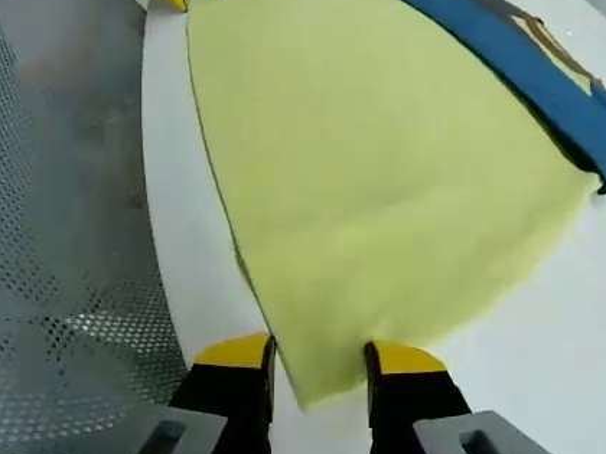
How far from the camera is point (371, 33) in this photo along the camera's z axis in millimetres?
207

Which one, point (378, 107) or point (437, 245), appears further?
point (378, 107)

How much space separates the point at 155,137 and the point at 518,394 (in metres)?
0.250

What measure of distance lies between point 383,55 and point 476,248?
6.04 inches

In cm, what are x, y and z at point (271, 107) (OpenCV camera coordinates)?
(-1.9, -7.2, 17.3)

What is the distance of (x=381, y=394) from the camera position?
0.077m

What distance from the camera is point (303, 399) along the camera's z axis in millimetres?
115

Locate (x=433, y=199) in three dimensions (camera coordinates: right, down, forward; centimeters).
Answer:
(6.8, -1.4, 15.0)

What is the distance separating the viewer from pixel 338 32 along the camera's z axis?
0.679ft

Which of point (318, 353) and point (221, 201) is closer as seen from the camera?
point (318, 353)

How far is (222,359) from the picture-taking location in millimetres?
91

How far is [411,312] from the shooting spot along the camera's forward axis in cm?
12.8

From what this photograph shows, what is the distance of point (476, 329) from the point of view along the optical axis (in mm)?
124

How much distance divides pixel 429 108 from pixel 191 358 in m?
0.196

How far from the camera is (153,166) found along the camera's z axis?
158 millimetres

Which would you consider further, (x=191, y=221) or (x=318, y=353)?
(x=191, y=221)

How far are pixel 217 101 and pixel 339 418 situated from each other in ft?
0.610
